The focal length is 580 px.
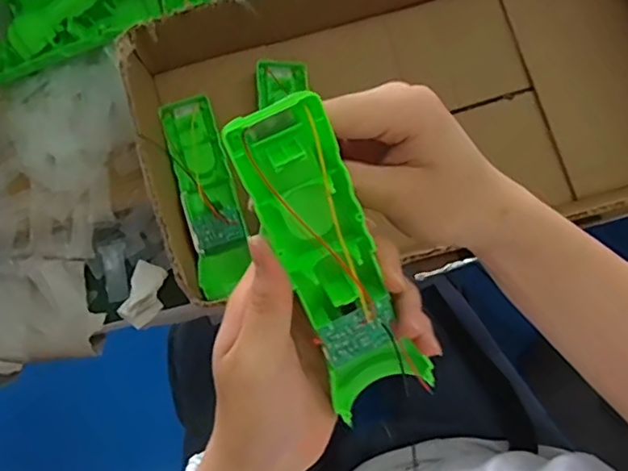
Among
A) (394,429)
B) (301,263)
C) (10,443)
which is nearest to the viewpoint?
(301,263)

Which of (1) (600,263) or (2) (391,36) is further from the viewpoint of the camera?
(2) (391,36)

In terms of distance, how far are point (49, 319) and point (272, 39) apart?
289mm

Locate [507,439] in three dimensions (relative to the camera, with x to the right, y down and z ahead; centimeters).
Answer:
(18.0, 19.0, 54.3)

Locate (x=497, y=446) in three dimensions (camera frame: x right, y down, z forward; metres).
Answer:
(0.167, 0.192, 0.531)

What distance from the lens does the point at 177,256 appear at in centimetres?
41.0

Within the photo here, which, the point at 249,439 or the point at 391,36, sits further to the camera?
the point at 391,36

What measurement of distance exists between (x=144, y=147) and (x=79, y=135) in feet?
0.380

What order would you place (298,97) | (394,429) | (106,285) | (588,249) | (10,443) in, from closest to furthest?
(298,97) < (588,249) < (106,285) < (394,429) < (10,443)

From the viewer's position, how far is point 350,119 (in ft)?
0.853

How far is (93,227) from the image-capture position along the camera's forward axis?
1.591ft

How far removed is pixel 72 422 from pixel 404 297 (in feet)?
3.858

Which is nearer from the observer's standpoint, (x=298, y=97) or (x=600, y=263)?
(x=298, y=97)

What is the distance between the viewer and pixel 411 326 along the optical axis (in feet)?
0.892

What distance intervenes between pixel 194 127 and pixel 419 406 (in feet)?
1.254

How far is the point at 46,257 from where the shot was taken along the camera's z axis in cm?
47.9

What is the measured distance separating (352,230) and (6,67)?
1.366 feet

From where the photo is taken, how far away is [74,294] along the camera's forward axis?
47.3 centimetres

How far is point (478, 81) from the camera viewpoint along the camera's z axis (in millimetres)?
492

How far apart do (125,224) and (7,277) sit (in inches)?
4.07

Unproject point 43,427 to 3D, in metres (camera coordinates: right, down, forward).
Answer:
(-0.566, 0.402, 1.220)

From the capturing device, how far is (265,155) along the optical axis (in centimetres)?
23.7

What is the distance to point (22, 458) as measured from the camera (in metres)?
1.188
